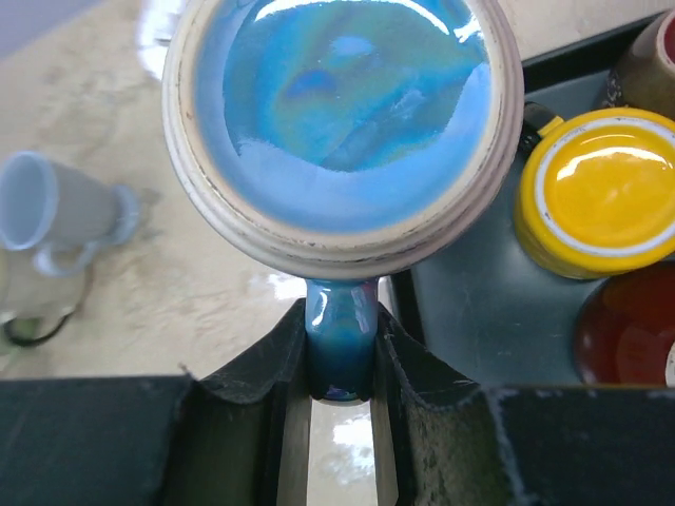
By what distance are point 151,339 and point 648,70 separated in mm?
440

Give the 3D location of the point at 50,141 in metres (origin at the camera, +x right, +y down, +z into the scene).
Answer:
(-0.352, -0.140, 0.488)

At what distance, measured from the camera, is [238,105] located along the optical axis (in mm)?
90

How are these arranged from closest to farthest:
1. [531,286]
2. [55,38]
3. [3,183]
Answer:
[531,286] < [3,183] < [55,38]

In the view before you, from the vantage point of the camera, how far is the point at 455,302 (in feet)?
1.011

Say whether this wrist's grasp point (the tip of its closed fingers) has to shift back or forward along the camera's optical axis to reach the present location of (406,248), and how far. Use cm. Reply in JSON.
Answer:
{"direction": "back", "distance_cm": 5.9}

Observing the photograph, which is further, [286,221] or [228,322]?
[228,322]

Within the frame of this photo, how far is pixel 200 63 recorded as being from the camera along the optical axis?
0.089 meters

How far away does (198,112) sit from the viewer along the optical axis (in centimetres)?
8.9

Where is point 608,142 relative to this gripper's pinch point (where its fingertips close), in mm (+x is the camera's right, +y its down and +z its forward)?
(131, -75, 53)

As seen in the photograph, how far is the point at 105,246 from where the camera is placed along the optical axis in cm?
44.4

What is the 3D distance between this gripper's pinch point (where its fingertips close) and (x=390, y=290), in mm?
169

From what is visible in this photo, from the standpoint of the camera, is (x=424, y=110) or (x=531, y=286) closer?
(x=424, y=110)

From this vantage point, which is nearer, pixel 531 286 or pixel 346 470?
pixel 531 286

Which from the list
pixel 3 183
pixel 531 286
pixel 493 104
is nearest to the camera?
pixel 493 104

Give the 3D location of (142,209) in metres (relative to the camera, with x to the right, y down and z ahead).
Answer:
(-0.210, -0.052, 0.427)

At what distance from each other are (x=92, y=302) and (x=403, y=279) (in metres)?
0.347

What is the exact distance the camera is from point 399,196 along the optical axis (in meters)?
0.088

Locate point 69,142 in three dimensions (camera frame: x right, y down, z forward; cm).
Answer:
(-32.1, -13.5, 47.6)

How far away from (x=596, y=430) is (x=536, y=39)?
1.107ft

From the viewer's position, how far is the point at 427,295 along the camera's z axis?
1.035 feet

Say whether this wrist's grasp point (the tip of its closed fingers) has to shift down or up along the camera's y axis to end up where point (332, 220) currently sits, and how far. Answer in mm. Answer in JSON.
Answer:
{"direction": "up", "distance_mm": 26}

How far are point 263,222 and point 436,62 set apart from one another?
0.050 m

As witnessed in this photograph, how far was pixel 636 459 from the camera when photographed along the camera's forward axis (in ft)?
0.100

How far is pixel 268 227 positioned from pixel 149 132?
1.348ft

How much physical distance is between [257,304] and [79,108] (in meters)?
0.329

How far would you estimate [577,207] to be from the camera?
0.206m
